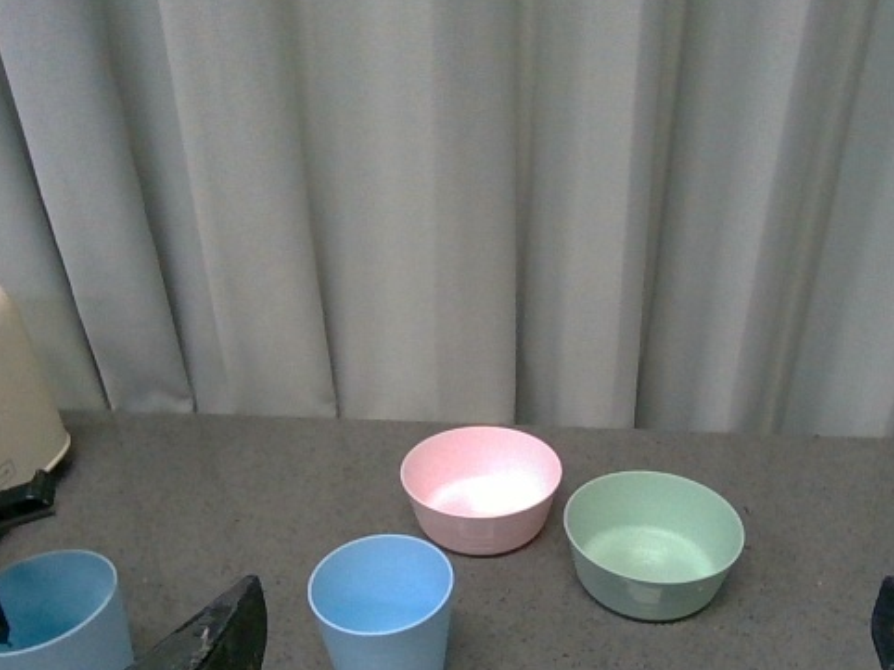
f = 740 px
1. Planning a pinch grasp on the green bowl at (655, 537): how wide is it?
11.6 cm
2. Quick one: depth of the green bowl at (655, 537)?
54.7 cm
